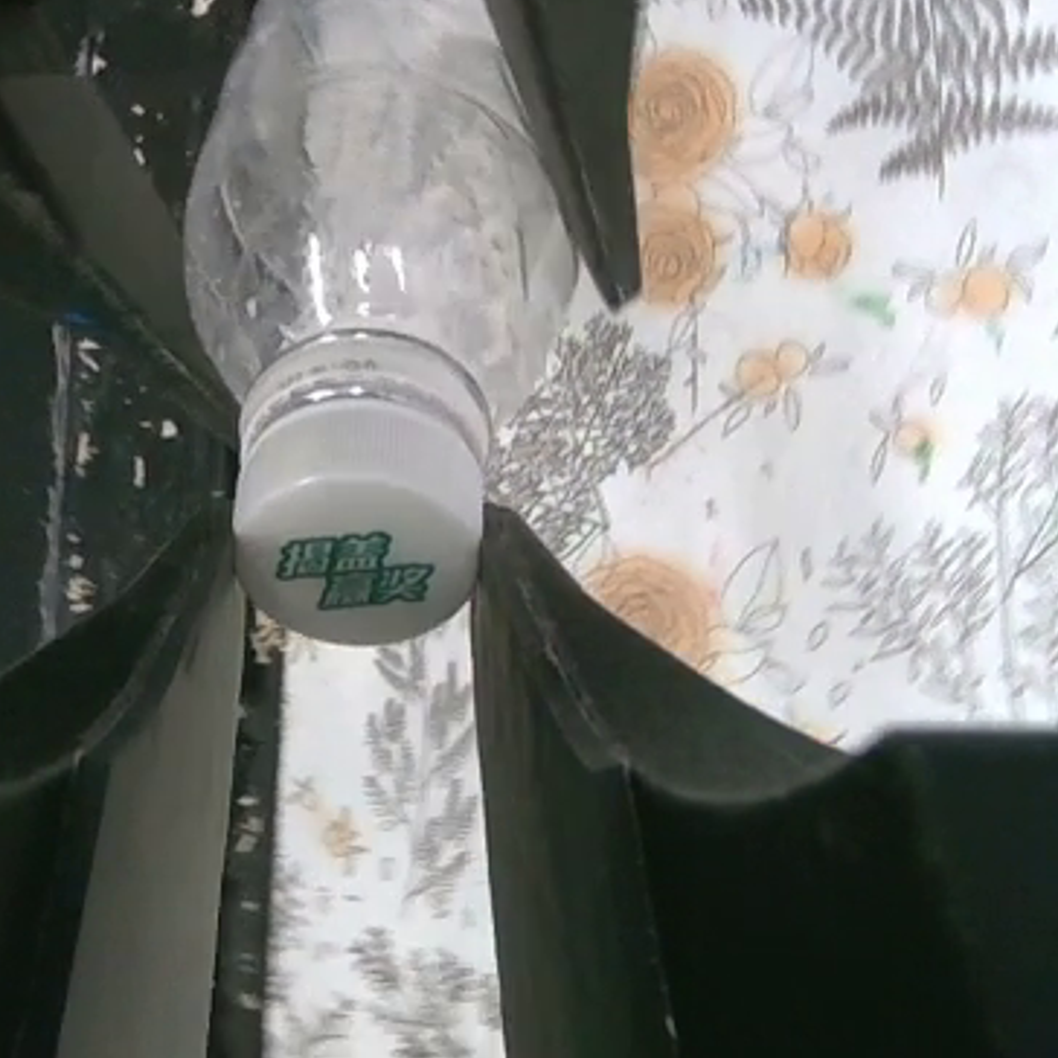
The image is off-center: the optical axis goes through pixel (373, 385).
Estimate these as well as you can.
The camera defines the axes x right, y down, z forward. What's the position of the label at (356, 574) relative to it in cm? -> [-0.2, 2.2, 13.2]
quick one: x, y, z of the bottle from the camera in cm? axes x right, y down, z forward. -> [0.1, -1.5, 14.9]
